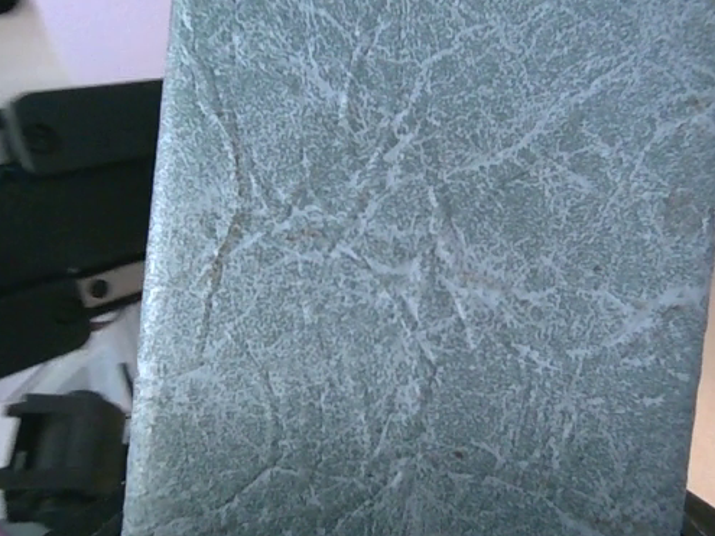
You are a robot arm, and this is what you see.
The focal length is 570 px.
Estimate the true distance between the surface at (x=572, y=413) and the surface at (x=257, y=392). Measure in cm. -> ~3.7 centimetres
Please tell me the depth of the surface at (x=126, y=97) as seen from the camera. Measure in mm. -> ~154 millimetres
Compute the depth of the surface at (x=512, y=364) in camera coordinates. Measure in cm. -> ~6.5 centimetres
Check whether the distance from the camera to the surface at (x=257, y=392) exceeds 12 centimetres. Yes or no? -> no
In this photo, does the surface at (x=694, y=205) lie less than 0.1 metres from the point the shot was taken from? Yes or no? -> yes
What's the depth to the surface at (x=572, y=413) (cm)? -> ~6.4 centimetres
